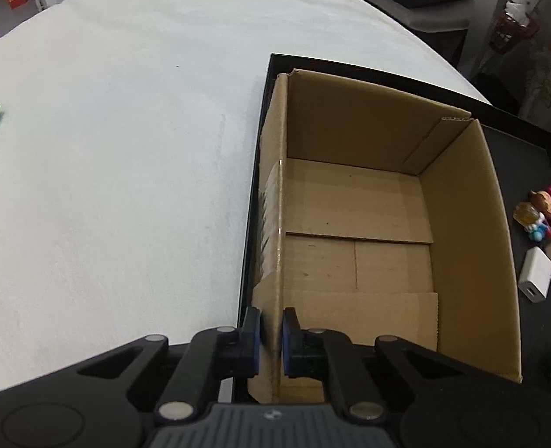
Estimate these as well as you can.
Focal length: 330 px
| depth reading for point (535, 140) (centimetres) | 33.5 |
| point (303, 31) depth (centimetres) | 36.7 |
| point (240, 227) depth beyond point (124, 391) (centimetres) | 19.3 |
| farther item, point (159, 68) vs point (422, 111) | point (159, 68) |
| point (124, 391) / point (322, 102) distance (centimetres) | 19.6 |
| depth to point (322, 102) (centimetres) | 20.3 |
